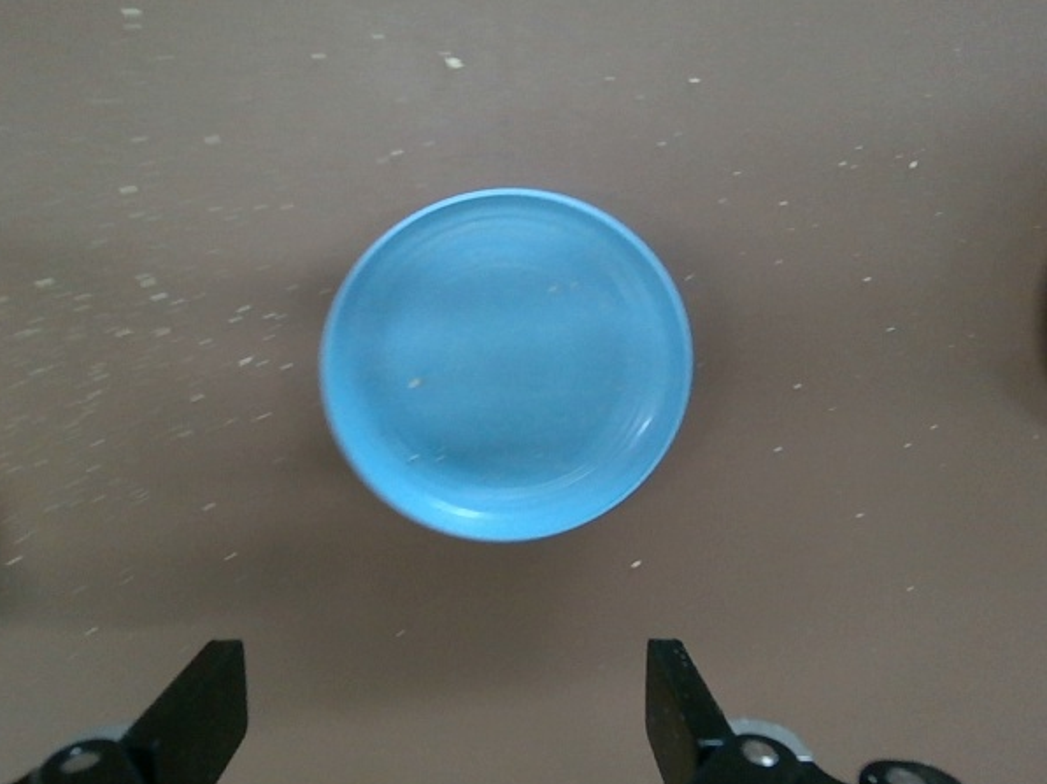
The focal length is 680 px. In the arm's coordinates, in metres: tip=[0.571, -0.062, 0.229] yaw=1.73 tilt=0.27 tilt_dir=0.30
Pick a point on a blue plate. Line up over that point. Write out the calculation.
Blue plate: pixel (505, 362)
Going straight down, the gripper lands at: (455, 363)
Gap right in the image: about 0.028 m
Gap up in the image: about 0.000 m
Image right, in the arm's axes = (cos(yaw), sin(yaw)) = (cos(1.73), sin(1.73)) = (-0.159, 0.987)
Image up, in the arm's axes = (-sin(yaw), cos(yaw)) = (-0.987, -0.159)
Move = gap right * image right + gap up * image up = 0.028 * (-0.159, 0.987) + 0.000 * (-0.987, -0.159) = (-0.004, 0.028) m
Target = tip + move = (0.571, -0.062) + (-0.004, 0.028) = (0.567, -0.034) m
Distance to move = sqrt((-0.004)^2 + 0.028^2) = 0.028 m
Lined up to begin with (within 0.02 m)? 0.028 >= 0.02, so no
